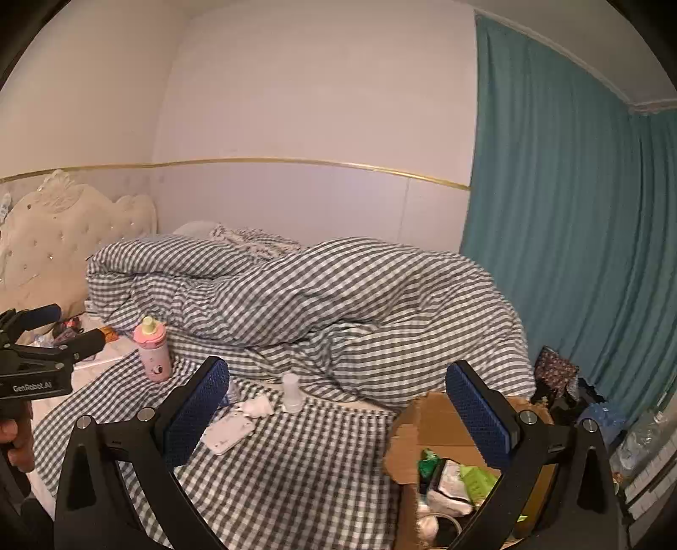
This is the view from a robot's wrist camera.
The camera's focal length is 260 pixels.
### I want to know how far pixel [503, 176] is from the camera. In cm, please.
I'd say 114.3 centimeters.

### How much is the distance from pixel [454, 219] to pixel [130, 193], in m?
Straight line: 2.027 meters.

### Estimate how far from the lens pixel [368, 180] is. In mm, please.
I'd say 1247 millimeters.

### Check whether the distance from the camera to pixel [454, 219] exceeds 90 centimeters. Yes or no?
yes

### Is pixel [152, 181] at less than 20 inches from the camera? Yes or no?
no

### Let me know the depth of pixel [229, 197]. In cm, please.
Depth: 138.5 centimeters.

